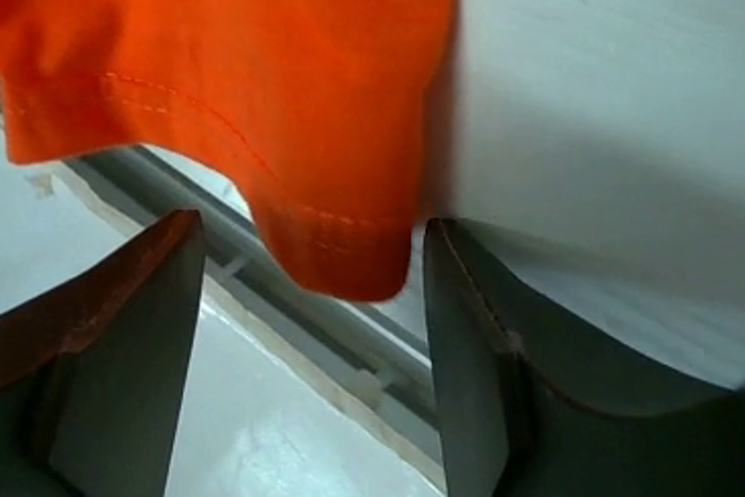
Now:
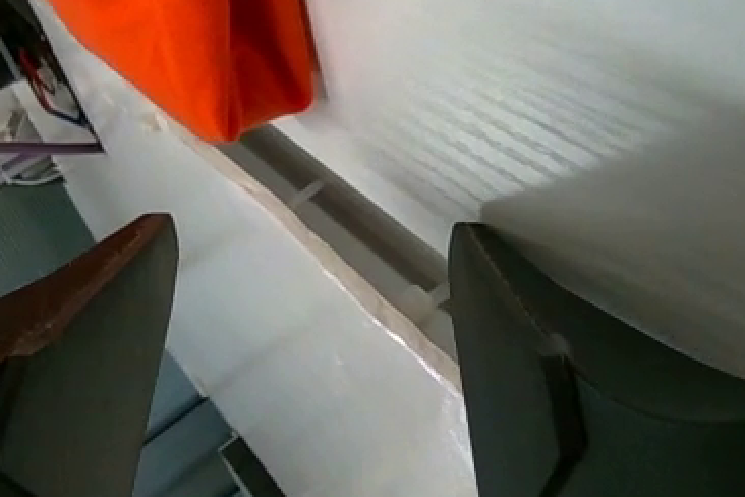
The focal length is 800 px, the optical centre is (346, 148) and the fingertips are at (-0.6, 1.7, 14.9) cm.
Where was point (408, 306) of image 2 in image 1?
[362, 391]
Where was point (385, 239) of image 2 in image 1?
[327, 326]
